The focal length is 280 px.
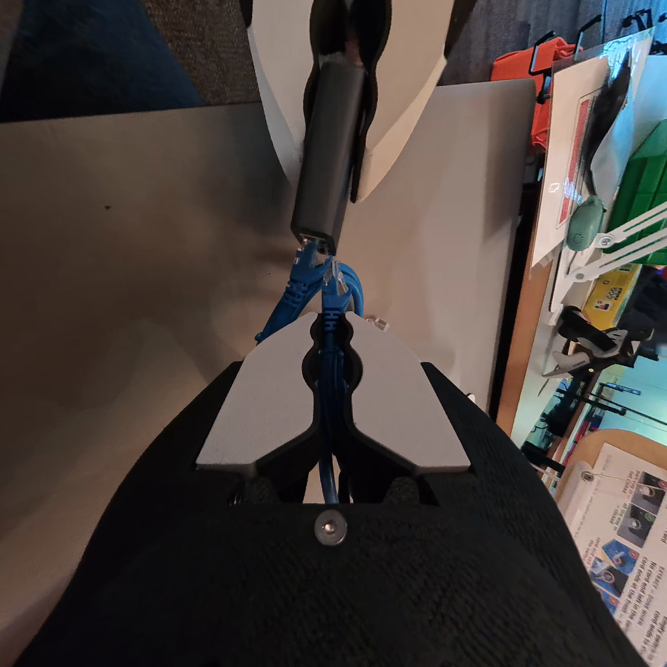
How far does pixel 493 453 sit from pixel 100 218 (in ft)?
0.521

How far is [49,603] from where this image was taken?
0.144 metres

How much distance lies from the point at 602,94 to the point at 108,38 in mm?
447

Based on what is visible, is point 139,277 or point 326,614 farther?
point 139,277

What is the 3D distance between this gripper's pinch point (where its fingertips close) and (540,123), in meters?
1.220

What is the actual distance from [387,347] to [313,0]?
12.3cm

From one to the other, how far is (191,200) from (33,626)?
0.750 feet

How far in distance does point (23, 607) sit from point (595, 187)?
2.019 feet

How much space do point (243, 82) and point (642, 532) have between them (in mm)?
1141

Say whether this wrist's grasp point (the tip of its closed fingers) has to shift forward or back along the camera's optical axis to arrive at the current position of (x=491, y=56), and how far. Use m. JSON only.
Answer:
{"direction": "forward", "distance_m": 1.226}

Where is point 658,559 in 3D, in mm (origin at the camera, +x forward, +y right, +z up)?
(315, 365, -254)

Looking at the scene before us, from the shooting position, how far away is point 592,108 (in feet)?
0.965

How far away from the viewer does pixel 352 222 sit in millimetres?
198

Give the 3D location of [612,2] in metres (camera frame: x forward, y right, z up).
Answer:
(2.140, 2.132, 2.528)

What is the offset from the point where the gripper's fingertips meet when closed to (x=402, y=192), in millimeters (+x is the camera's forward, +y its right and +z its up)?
(78, 56, 104)

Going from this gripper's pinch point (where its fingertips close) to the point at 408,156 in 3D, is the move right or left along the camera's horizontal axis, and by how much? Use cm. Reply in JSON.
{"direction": "right", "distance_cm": 5.8}

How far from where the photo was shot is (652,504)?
0.327 meters

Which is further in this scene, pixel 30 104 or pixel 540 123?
pixel 540 123

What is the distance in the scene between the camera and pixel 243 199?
0.480 ft

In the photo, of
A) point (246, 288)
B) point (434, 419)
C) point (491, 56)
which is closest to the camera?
point (434, 419)

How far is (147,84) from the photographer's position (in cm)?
20.5

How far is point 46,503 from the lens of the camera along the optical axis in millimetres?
130

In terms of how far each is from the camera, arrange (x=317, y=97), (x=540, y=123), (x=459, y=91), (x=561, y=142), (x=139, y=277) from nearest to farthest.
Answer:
(x=317, y=97), (x=139, y=277), (x=459, y=91), (x=561, y=142), (x=540, y=123)

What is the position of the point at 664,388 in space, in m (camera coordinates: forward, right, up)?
(3.620, 4.284, -0.712)

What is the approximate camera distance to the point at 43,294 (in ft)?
0.358

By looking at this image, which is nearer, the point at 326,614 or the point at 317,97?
the point at 326,614

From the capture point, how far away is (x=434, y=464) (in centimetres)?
6.4
